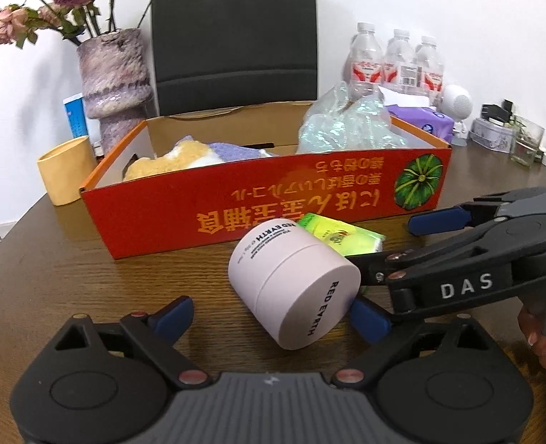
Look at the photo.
The range from the camera to point (381,122) is 24.4 cm.
The 3D distance between the red cardboard box near (274,207) and the yellow cup near (65,166) comes to 30.9 cm.
The range from the camera to point (485,348) is 6.1 cm.
From the camera's viewpoint, the closer of the pink jar near (292,282) and the yellow cup near (65,166) is the pink jar.
Of the black chair near (235,44) and the red cardboard box near (274,207), the camera is farther from the black chair.
Point (276,182) sits 19.6 cm from the camera.
Between the pink jar near (292,282) and the black chair near (235,44), the distance is 37.0 cm.
